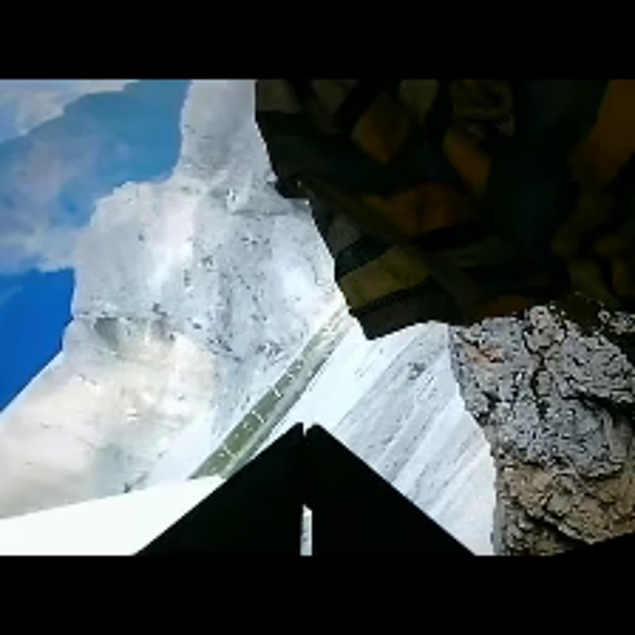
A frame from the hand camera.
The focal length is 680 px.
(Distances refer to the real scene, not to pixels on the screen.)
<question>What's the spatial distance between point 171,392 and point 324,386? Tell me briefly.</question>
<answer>~4 in</answer>
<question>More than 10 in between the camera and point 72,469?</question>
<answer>Yes</answer>
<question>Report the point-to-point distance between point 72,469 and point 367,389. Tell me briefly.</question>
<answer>7 in or so.</answer>
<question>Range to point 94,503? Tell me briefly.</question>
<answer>I'd say 16 in.</answer>
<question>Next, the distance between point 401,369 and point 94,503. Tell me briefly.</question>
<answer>8 in or so.</answer>
